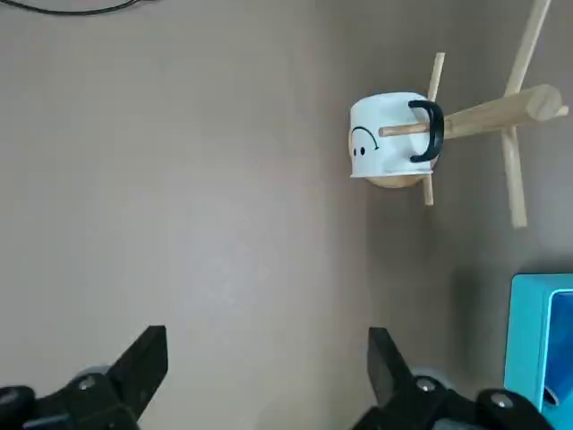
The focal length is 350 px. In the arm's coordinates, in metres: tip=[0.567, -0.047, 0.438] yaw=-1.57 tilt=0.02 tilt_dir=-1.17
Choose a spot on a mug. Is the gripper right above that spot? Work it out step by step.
Mug: at (380, 148)
Going straight down, the gripper lands at: (282, 219)
Offset right in the picture ≈ 0.101 m
Offset up in the picture ≈ 0.098 m
Picture right, in the arm's axes = (cos(yaw), sin(yaw)) = (cos(-1.57), sin(-1.57)) = (0.001, -1.000)
Picture up, in the arm's axes = (-sin(yaw), cos(yaw)) = (1.000, 0.001)
Move = offset right × picture right + offset up × picture up = 0.101 × (0.001, -1.000) + 0.098 × (1.000, 0.001) = (0.098, -0.101) m
Goal = tip + move = (0.567, -0.047) + (0.098, -0.101) = (0.665, -0.148) m
Distance to move = √(0.098² + (-0.101)²) = 0.141 m
Lined up (within 0.02 m)? 0.141 ≥ 0.02, so no
